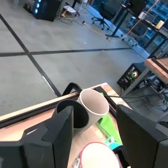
What's the distance from my viewpoint to the surface at (160, 52)? Measure in cm. Just the number.
451
What's the distance from my viewpoint to the surface at (90, 23)? Measure in cm. Just the number.
500
What's the distance from my viewpoint to the surface at (81, 19)? Measure in cm. Just the number.
482
What's the distance from my viewpoint to the surface at (158, 92)? Measure in cm. Just the number.
301
